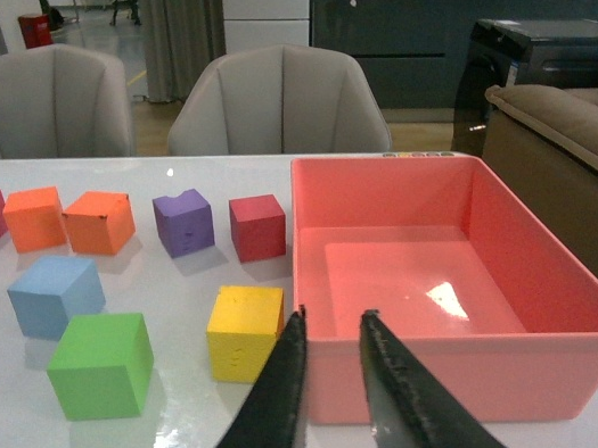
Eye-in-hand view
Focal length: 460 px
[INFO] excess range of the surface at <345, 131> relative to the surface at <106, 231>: 47 centimetres
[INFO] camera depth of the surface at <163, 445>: 36 centimetres
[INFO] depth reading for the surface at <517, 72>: 182 centimetres
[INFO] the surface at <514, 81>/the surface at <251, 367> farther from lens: The surface at <514, 81>
